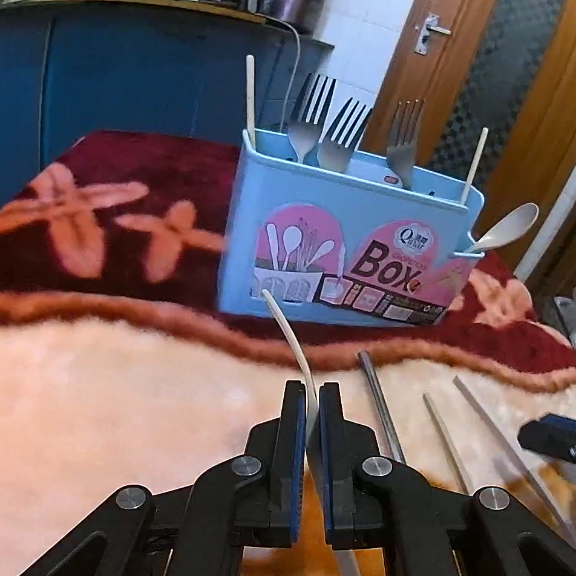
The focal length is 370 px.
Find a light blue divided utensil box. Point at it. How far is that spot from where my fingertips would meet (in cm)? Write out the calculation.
Where the fingertips would meet: pixel (314, 392), depth ≈ 13.1 cm
Light blue divided utensil box: pixel (348, 248), depth ≈ 22.6 cm
Ahead = object depth − fingertip depth = 22.6 − 13.1 = 9.5 cm
Right of the fingertips ≈ 2.0 cm
Down from the fingertips ≈ -6.3 cm
Total distance = √(ahead² + right² + down²) = √(9.5² + 2.0² + (-6.3)²) = 11.6 cm
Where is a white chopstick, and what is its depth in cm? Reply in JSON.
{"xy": [469, 190], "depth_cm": 28.8}
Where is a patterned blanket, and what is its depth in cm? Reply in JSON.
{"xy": [80, 362], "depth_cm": 17.0}
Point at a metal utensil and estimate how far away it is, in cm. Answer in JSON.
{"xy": [402, 138], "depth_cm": 24.7}
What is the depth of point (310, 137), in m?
0.236
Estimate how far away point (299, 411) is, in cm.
10.6
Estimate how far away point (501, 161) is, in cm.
131.1
